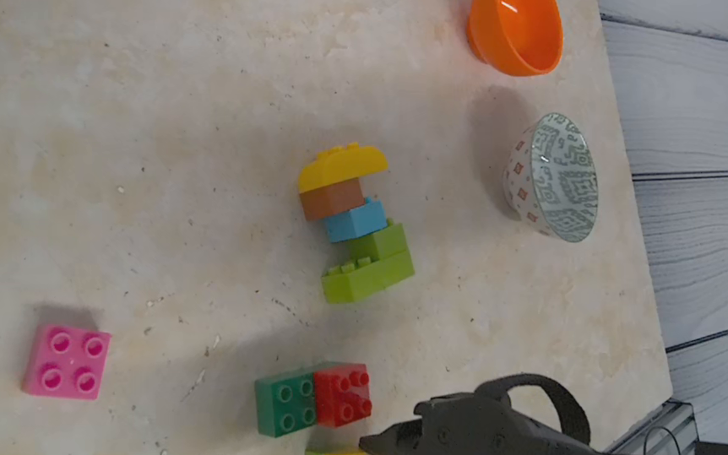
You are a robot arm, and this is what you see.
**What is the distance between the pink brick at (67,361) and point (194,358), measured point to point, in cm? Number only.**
7.7

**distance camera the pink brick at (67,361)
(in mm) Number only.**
279

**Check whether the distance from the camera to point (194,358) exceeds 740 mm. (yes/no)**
No

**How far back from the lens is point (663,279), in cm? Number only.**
78.0

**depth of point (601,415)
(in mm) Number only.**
638

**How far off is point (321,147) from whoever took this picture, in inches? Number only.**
16.5

